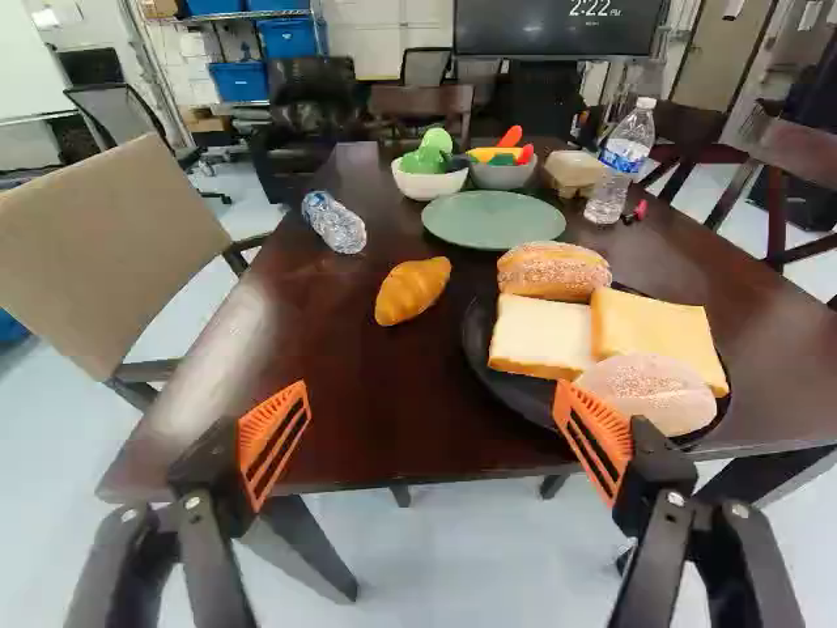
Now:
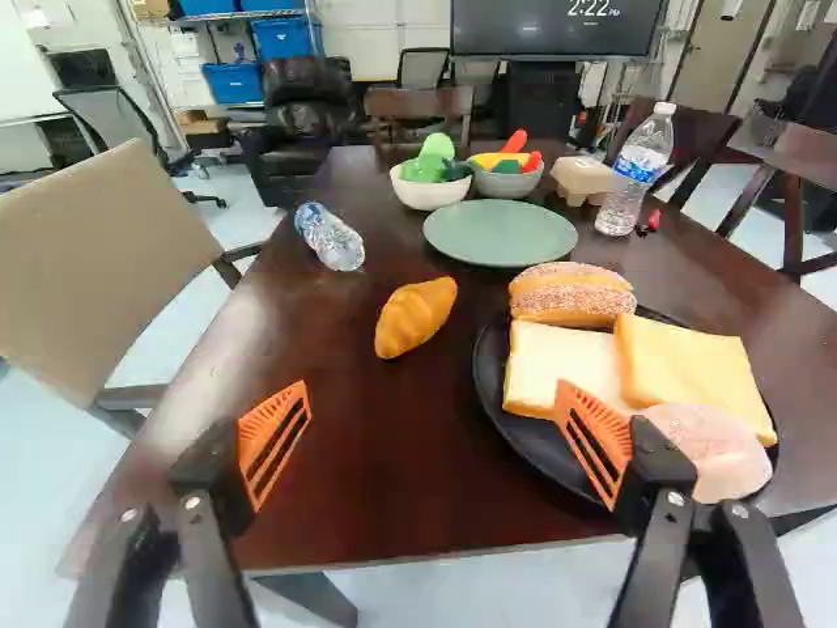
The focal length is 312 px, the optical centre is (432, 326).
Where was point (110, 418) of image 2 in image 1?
[126, 390]
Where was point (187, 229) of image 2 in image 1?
[197, 221]
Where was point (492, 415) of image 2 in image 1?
[479, 372]
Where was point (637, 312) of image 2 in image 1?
[612, 286]
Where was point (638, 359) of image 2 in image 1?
[608, 322]
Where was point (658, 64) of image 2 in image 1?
[660, 64]
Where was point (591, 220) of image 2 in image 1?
[581, 210]
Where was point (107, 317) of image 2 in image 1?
[127, 297]
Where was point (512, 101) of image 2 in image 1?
[513, 100]
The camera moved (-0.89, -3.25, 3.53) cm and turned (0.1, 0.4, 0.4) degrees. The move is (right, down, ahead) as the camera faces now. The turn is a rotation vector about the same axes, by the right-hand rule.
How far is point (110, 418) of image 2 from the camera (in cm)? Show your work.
In image 1: (126, 390)
Lens distortion: too large to triangulate
Depth ≈ 51.1 cm
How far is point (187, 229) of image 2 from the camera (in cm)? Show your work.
In image 1: (197, 221)
Lens distortion: small
Corrected for the turn = (197, 221) rotated by (-0.1, -0.4, -0.4) degrees = (193, 223)
Disparity in x = 193 - 187 = 6 px, too small to triangulate
Depth ≈ 68.3 cm
